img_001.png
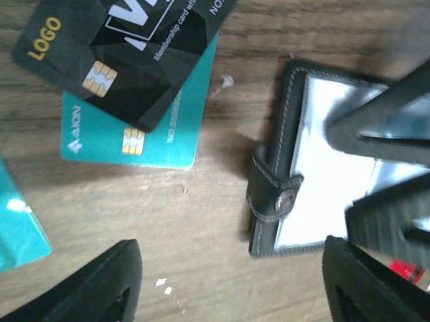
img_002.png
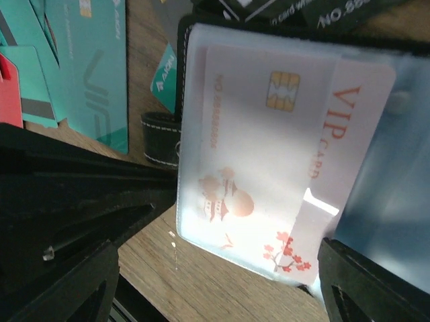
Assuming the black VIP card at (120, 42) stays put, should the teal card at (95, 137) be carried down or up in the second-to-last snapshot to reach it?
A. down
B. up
B.
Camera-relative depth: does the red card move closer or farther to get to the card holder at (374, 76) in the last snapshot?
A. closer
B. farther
A.
